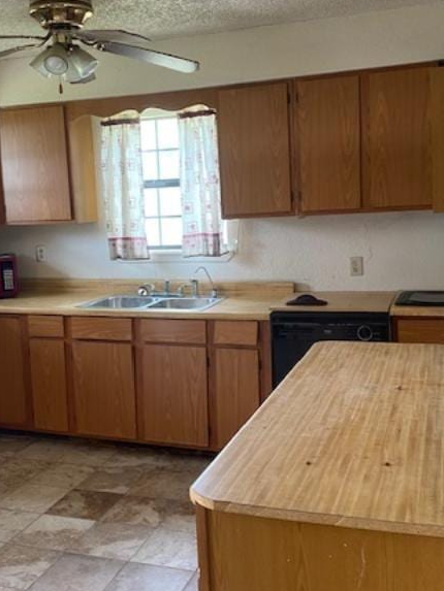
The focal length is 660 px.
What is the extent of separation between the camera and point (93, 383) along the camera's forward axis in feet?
12.9

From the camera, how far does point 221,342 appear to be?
3633 millimetres

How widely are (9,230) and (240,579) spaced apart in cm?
389

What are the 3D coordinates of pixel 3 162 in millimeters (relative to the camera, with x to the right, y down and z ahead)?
(-1439, -878, 4266)

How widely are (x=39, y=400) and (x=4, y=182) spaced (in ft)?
4.76

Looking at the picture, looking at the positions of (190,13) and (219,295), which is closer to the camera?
(190,13)

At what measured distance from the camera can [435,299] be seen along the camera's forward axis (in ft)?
11.5

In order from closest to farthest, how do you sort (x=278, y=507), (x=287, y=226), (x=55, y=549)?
1. (x=278, y=507)
2. (x=55, y=549)
3. (x=287, y=226)

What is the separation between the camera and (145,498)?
3.32 m

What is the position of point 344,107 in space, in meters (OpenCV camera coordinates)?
(0.66, -1.01, 3.56)

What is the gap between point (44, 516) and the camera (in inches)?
124

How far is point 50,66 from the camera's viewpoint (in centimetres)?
279

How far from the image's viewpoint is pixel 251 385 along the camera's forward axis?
11.9ft

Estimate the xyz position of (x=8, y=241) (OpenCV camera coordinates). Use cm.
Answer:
(-154, -39, 470)

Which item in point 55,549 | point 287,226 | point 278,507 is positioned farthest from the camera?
point 287,226

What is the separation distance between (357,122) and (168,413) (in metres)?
1.92

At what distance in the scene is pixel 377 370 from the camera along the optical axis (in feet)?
6.81

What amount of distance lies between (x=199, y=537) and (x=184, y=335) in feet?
7.99

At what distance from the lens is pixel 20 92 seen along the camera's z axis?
4.24 meters

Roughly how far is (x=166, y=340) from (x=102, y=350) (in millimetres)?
418

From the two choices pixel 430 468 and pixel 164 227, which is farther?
pixel 164 227

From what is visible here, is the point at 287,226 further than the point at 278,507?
Yes

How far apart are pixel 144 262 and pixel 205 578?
10.7 ft
